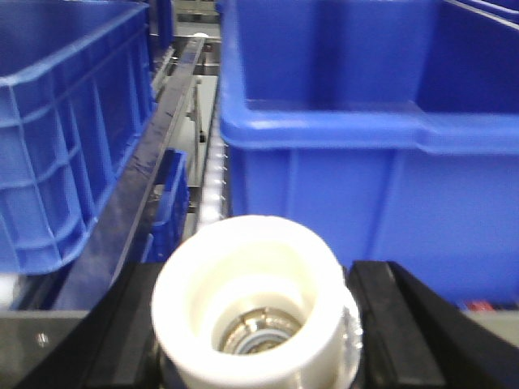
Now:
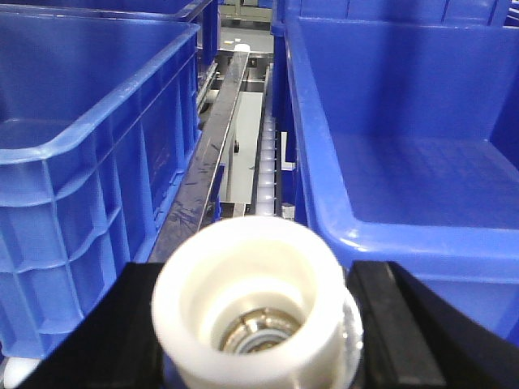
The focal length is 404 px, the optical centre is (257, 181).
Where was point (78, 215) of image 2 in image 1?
[42, 143]
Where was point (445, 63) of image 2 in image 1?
[370, 32]
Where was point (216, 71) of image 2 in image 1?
[174, 56]
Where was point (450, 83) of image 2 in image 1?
[376, 51]
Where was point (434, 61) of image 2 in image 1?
[361, 30]
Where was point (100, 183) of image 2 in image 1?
[60, 120]
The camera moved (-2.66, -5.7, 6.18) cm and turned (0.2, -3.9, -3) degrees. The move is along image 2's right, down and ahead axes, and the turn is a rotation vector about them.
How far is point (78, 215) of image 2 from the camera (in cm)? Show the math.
Match in image 1: (42, 143)
Lens distortion: small
Corrected for the turn = (42, 143) rotated by (-0.2, 3.9, 3) degrees = (78, 136)
Disparity in y = 136 − 215 = -79 px
Pixels from centre = 136 − 181 = -45 px
Depth = (focal length × move down − pixels from centre × move ahead) ÷ disparity = (404 × (-5.7) − (-45) × 6.18) ÷ (-79) = (-2302.8 − (-278.1)) ÷ (-79) = -2024.7 ÷ (-79) = 25.6 cm
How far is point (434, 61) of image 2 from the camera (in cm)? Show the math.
Match in image 1: (361, 30)
Lens distortion: small
Corrected for the turn = (361, 30) rotated by (-0.2, 3.9, 3) degrees = (399, 35)
Disparity in x = 399 − 434 = -35 px
Pixels from centre = 399 − 257 = 142 px
Depth = (focal length × move right − pixels from centre × move ahead) ÷ disparity = (404 × (-2.66) − 142 × 6.18) ÷ (-35) = (-1074.64 − 877.56) ÷ (-35) = -1952.2 ÷ (-35) = 55.8 cm
